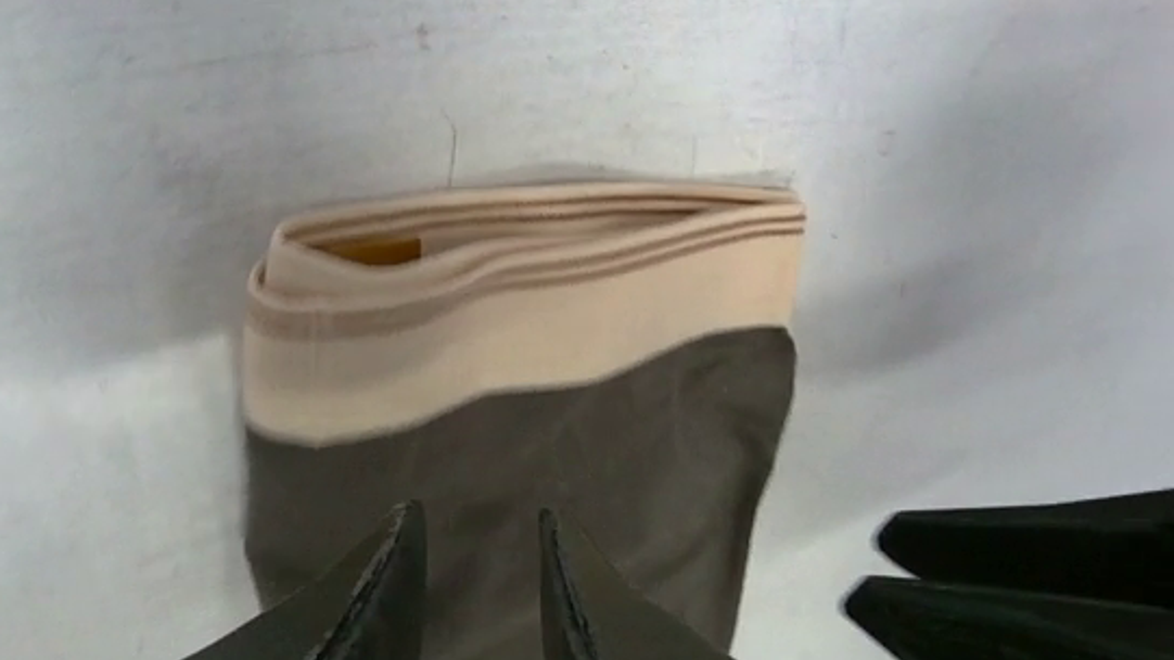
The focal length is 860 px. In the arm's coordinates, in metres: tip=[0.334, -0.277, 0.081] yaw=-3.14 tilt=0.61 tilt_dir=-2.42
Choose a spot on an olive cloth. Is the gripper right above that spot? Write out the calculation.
Olive cloth: pixel (541, 424)
Going straight down, the gripper lands at: (386, 400)
Error right in the image ≈ 0.045 m
Error up in the image ≈ -0.022 m
Image right, in the arm's axes = (cos(yaw), sin(yaw)) = (cos(-3.14), sin(-3.14)) = (-1.000, -0.002)
Image up, in the arm's axes = (-sin(yaw), cos(yaw)) = (0.002, -1.000)
Move = error right × image right + error up × image up = 0.045 × (-1.000, -0.002) + (-0.022) × (0.002, -1.000) = (-0.045, 0.022) m
Goal = tip + move = (0.334, -0.277) + (-0.045, 0.022) = (0.289, -0.255) m
Length of the move = √((-0.045)² + 0.022²) = 0.050 m
Lined up (within 0.02 m)? 0.050 ≥ 0.02, so no
